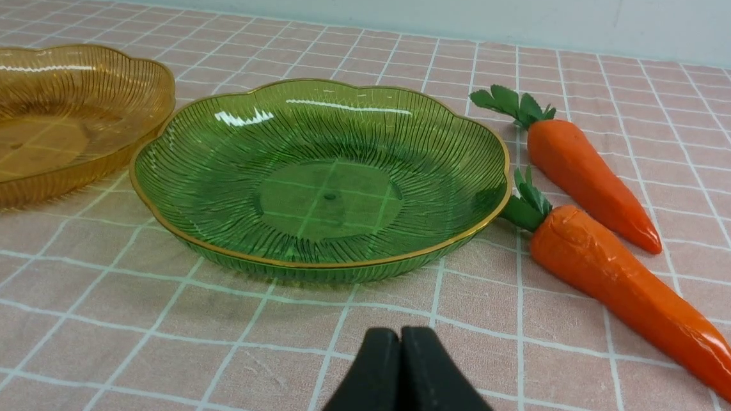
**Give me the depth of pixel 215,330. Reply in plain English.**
Pixel 215,330 lies at roughly 30.9 cm from the camera.

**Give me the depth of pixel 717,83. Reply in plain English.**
Pixel 717,83 lies at roughly 64.4 cm from the camera.

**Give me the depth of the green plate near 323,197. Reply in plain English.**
The green plate near 323,197 lies at roughly 42.0 cm from the camera.

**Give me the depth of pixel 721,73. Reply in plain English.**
Pixel 721,73 lies at roughly 66.8 cm from the camera.

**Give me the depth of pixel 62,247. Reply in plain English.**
Pixel 62,247 lies at roughly 36.3 cm from the camera.

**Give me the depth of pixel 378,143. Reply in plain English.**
Pixel 378,143 lies at roughly 47.4 cm from the camera.

